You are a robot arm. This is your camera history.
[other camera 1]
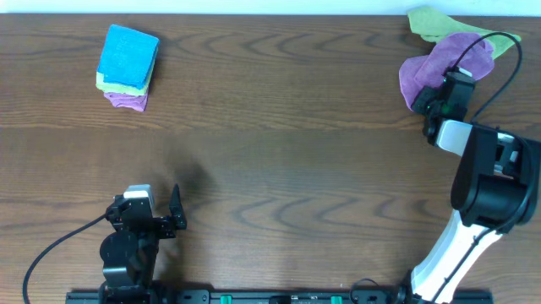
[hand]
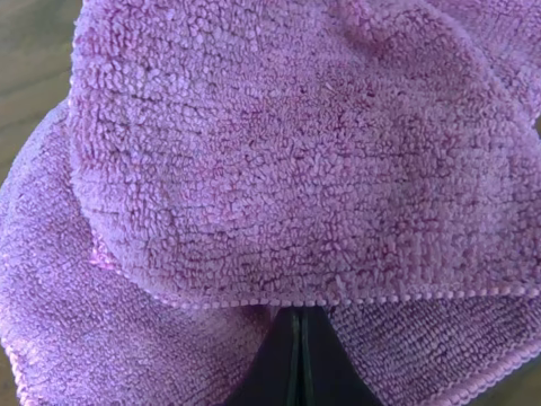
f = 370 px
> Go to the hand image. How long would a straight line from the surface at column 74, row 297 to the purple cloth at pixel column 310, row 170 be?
Estimated: 2.9 inches.
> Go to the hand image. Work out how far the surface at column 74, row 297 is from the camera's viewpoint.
Estimated at 4.1 inches.
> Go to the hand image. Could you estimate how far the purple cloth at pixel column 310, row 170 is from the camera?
Somewhere near 3.9 inches.
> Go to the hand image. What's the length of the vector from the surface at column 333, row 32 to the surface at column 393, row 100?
Close to 1.1 inches.
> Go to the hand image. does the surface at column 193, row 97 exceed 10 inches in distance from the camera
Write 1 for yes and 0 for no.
0
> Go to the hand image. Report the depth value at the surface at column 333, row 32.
Approximately 4.3 inches.
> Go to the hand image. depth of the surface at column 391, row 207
Its depth is about 3.7 inches.
